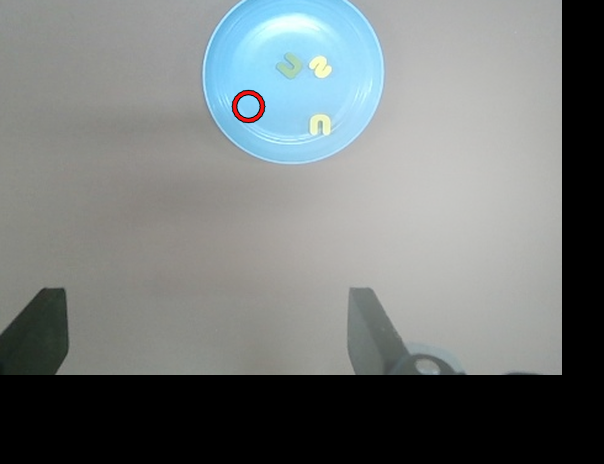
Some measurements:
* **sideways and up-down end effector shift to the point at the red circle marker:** Right: 2.0cm, up: 4.1cm
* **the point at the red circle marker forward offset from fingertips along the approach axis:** 38.8cm
